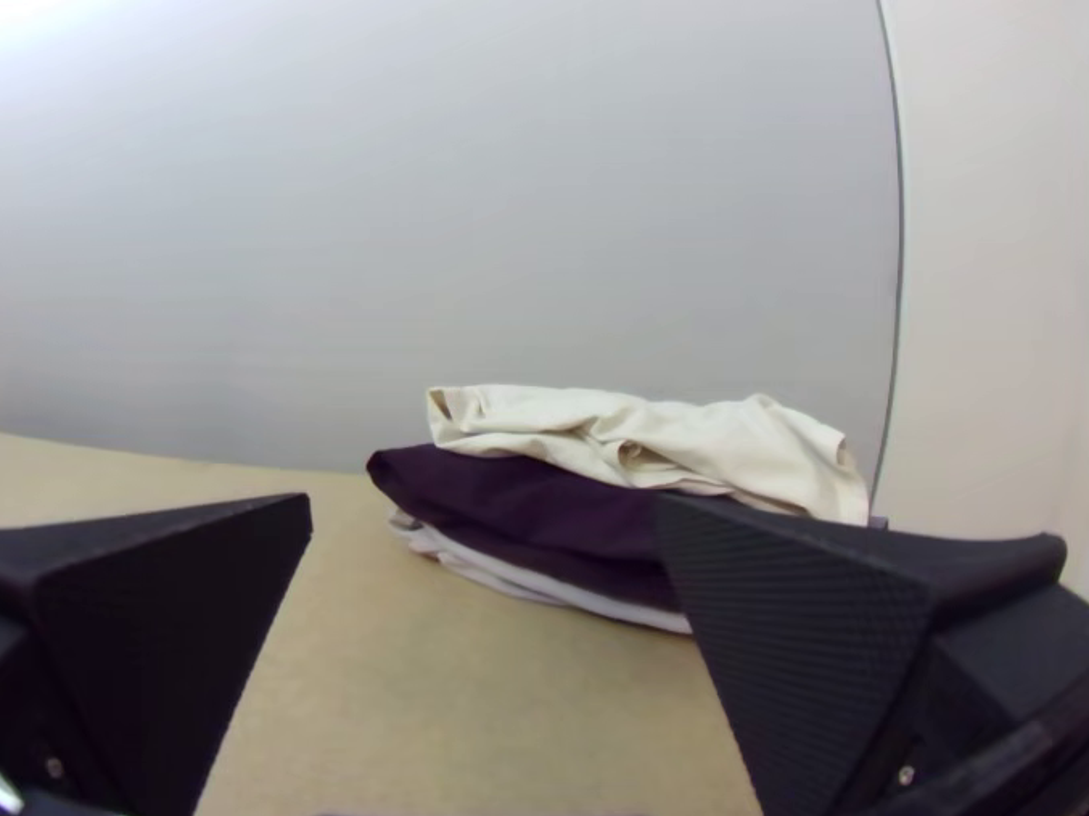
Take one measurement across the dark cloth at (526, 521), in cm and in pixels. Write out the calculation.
Physical size ≈ 7.0 cm
Edge pixels: (515, 564), (543, 462)
Apparent size = √((543 - 515)² + (564 - 462)²) = 106 px
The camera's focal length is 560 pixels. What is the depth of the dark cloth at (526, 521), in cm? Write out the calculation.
Distance = focal length × physical size / apparent size = 560 × 7.0 / 106 = 37.0 cm
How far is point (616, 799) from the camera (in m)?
0.183
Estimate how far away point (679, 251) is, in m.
0.648
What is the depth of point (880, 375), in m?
0.670
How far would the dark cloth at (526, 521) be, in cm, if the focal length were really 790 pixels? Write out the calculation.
Distance = focal length × physical size / apparent size = 790 × 7.0 / 106 = 52.2 cm
